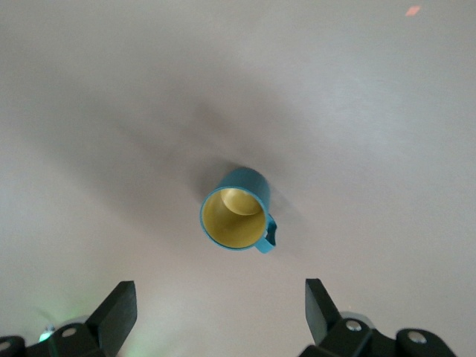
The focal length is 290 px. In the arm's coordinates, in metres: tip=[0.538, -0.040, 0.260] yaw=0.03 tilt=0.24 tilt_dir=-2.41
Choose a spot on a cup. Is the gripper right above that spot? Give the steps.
Cup: at (236, 221)
Where the gripper would land: (260, 182)
Gap right in the image ≈ -0.035 m
Gap up in the image ≈ -0.063 m
Image right, in the arm's axes = (cos(yaw), sin(yaw)) = (cos(0.03), sin(0.03)) = (1.000, 0.030)
Image up, in the arm's axes = (-sin(yaw), cos(yaw)) = (-0.030, 1.000)
Move = gap right × image right + gap up × image up = -0.035 × (1.000, 0.030) + (-0.063) × (-0.030, 1.000) = (-0.033, -0.064) m
New position = tip + move = (0.538, -0.040) + (-0.033, -0.064) = (0.505, -0.104) m
Distance to move = √((-0.033)² + (-0.064)²) = 0.072 m
Lined up (within 0.02 m)? 0.072 ≥ 0.02, so no
